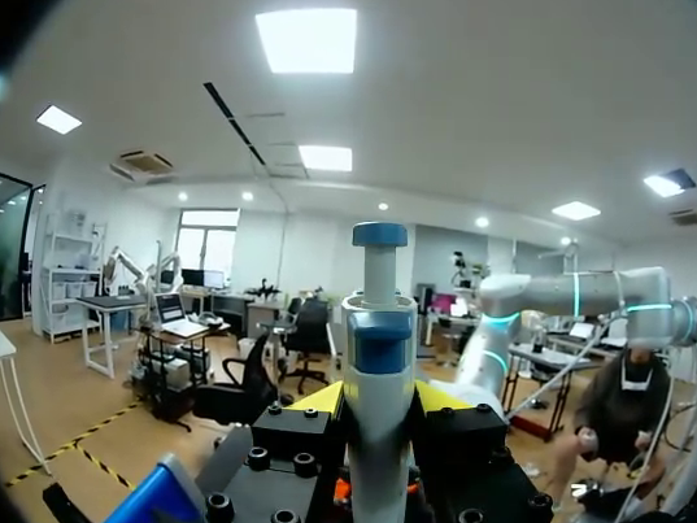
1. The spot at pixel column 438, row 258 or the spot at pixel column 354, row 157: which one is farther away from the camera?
the spot at pixel column 438, row 258
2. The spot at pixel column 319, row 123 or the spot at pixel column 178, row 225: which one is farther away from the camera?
the spot at pixel column 178, row 225
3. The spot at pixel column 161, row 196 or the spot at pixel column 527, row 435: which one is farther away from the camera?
the spot at pixel column 161, row 196
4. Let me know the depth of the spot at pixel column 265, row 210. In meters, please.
5.50 m
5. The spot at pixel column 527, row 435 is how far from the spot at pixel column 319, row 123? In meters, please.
3.45 m
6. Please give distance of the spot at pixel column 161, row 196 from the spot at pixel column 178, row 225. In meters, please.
1.28 m
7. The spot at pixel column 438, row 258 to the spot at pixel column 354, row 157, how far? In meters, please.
3.17 m
